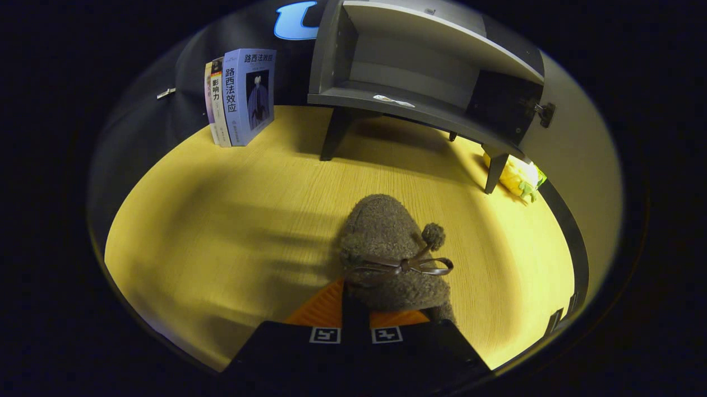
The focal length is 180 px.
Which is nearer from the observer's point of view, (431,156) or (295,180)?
(295,180)

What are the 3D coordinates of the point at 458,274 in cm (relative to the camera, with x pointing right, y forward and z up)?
(12.0, 16.8, -9.9)

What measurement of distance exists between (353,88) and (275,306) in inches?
13.95

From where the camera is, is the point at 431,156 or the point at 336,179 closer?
the point at 336,179

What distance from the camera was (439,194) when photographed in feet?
0.885

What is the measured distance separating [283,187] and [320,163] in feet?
0.265

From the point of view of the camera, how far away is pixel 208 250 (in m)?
0.152

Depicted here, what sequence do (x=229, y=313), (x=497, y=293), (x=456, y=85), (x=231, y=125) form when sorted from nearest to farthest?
(x=229, y=313) → (x=497, y=293) → (x=231, y=125) → (x=456, y=85)

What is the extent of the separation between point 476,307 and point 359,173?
26.6 centimetres

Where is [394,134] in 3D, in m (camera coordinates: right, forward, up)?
(0.101, 0.422, 0.184)

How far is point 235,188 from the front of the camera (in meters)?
0.227

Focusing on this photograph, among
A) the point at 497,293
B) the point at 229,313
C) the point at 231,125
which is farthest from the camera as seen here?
the point at 231,125

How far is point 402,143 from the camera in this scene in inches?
15.19

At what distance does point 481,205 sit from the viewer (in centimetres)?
26.5

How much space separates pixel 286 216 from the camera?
20.3cm

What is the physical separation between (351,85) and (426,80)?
23.9 centimetres

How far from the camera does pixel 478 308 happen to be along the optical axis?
0.134 metres

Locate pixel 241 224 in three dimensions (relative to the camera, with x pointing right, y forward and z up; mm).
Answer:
(-132, 186, -33)

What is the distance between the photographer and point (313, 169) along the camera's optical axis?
0.274 meters

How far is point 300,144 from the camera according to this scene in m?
0.329

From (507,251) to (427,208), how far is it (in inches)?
6.27

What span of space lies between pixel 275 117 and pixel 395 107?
0.391 m
